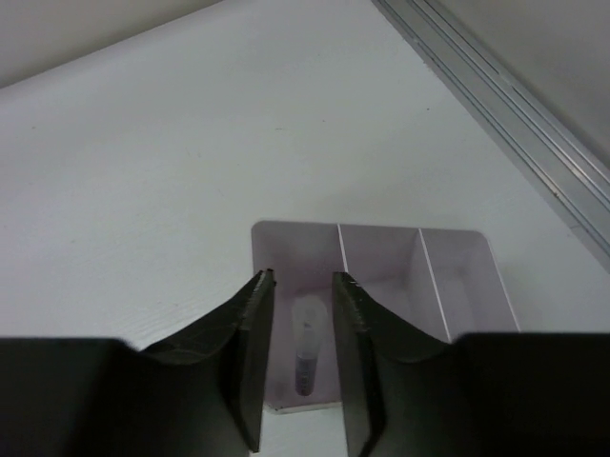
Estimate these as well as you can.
How much distance separates the camera from the point at <21, 199>, in centimetres? Tell me briefly. Answer: About 39.4 centimeters from the camera.
Can you tell me whether the point at <126, 177> or the point at <145, 335> is closer to the camera? Tell me briefly. Answer: The point at <145, 335> is in front.
How far from the camera would you say the point at <123, 72> is, in centimetres? Tell me briefly. Answer: Roughly 45.8 centimeters.
From the point at <126, 177>, how far is the point at <145, 335>, in centimetres? Tell me briefly. Answer: Close to 16.9 centimeters.
I'd like the distance from the camera to the point at <257, 50>. I need it in centimetres. Tell me briefly. Answer: Estimated at 44.6 centimeters.
Distance of the point at <609, 192> from the lens, in centimetres? Tell me briefly. Answer: 34.4 centimeters.
